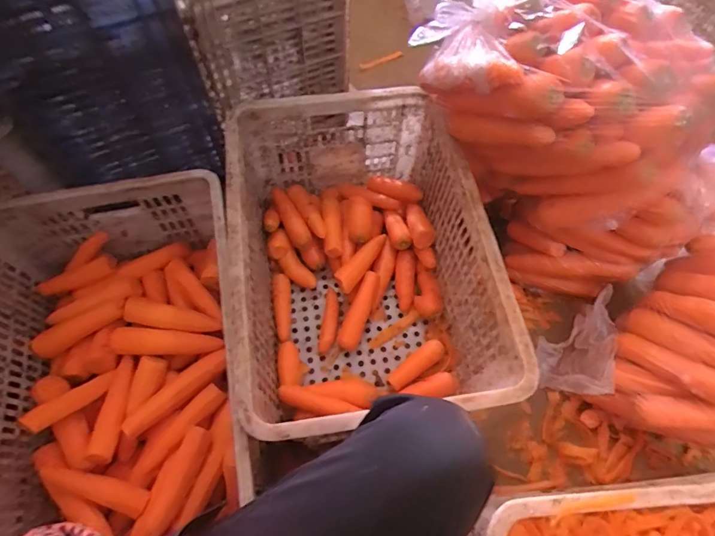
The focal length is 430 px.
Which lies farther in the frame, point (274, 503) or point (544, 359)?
point (544, 359)

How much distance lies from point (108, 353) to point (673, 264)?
930mm

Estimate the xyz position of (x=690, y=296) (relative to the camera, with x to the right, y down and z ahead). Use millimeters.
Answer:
(500, 43, 649)

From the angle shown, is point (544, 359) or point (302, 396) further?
point (544, 359)

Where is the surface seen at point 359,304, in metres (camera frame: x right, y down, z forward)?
(0.004, 0.065, 0.764)

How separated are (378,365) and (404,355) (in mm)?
51

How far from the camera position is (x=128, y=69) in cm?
64.3

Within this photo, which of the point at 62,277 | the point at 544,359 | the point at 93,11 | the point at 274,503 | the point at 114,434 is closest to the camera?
the point at 274,503

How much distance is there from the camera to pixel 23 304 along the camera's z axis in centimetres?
64.7

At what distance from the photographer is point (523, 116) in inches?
20.98

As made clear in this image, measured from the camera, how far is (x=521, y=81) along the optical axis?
1.649 feet

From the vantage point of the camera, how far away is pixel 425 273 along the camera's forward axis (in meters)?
0.811

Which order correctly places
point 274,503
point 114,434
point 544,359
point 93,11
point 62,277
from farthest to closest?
point 544,359, point 62,277, point 114,434, point 93,11, point 274,503

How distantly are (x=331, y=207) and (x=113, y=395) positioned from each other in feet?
1.552

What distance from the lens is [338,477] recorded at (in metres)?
0.343

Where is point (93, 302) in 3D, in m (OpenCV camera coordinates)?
(-0.421, 0.056, 0.686)

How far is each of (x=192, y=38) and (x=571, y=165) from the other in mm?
571

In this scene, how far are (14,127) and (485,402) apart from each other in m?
0.717

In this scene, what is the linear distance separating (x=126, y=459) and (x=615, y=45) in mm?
840

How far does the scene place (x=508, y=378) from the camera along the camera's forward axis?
0.562 metres

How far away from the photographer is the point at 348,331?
766 mm

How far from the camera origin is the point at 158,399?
629 mm

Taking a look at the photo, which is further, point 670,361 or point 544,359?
point 544,359
